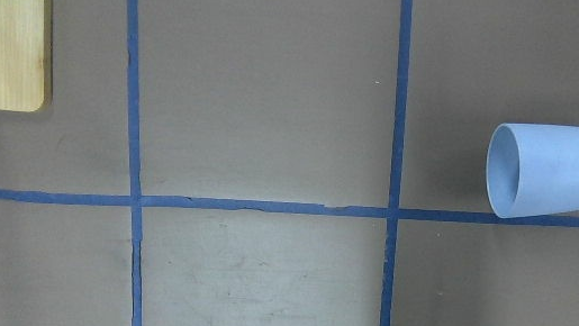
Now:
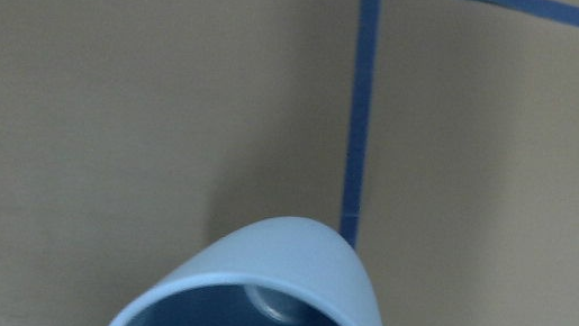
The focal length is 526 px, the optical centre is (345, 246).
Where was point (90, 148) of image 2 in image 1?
[265, 47]
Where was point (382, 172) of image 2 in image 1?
[419, 48]
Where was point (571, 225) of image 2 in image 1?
[554, 75]
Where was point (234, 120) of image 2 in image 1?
[334, 26]
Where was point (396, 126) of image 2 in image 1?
[425, 20]
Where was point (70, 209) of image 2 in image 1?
[256, 79]
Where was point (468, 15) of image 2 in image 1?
out of view
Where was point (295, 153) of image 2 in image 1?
[367, 41]
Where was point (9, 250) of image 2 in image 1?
[230, 101]
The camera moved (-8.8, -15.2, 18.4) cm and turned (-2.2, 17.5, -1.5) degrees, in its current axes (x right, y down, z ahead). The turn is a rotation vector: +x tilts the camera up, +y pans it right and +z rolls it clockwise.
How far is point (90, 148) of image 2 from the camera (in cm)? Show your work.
Match in image 1: (265, 47)
Lens distortion: small
Corrected for the turn = (265, 47) rotated by (2.2, -17.5, 1.5) degrees = (90, -3)
Parallax in y = -3 − 148 = -151 px
Pixels from centre = -3 − 246 = -249 px
Depth = (focal length × move down − pixels from centre × move ahead) / parallax = (526 × (-15.2) − (-249) × 18.4) / (-151) = (-7995.2 − (-4581.6)) / (-151) = -3413.6 / (-151) = 22.6 cm
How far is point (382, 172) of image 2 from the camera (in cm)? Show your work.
Match in image 1: (419, 48)
Lens distortion: small
Corrected for the turn = (419, 48) rotated by (2.2, -17.5, 1.5) degrees = (263, 24)
Parallax in y = 24 − 172 = -148 px
Pixels from centre = 24 − 246 = -222 px
Depth = (focal length × move down − pixels from centre × move ahead) / parallax = (526 × (-15.2) − (-222) × 18.4) / (-148) = (-7995.2 − (-4084.8)) / (-148) = -3910.4 / (-148) = 26.4 cm
